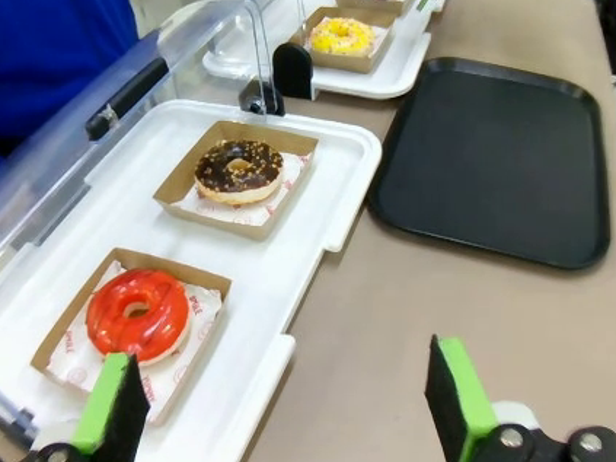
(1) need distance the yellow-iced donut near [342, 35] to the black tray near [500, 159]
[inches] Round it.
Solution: 12in
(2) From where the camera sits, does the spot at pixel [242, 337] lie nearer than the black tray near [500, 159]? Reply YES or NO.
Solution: YES
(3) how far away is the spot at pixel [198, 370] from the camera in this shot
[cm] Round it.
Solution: 43cm
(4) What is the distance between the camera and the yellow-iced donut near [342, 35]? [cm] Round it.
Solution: 74cm
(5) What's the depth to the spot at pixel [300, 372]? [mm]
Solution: 427mm
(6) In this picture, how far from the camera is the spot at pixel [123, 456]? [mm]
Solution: 110mm
